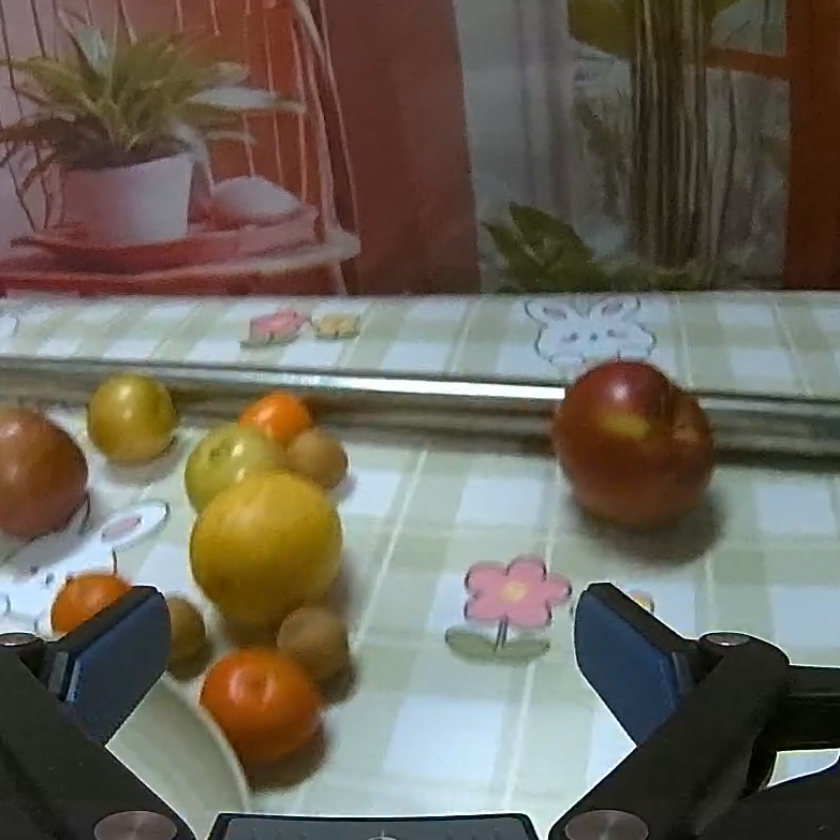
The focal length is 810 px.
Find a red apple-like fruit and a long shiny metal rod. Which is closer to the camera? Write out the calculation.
Red apple-like fruit: pixel (633, 440), depth ≈ 28.9 cm
Long shiny metal rod: pixel (752, 426), depth ≈ 33.3 cm
Comparison: 28.9 < 33.3
Answer: red apple-like fruit
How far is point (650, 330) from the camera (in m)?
0.459
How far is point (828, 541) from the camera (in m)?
0.293
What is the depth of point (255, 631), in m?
0.305
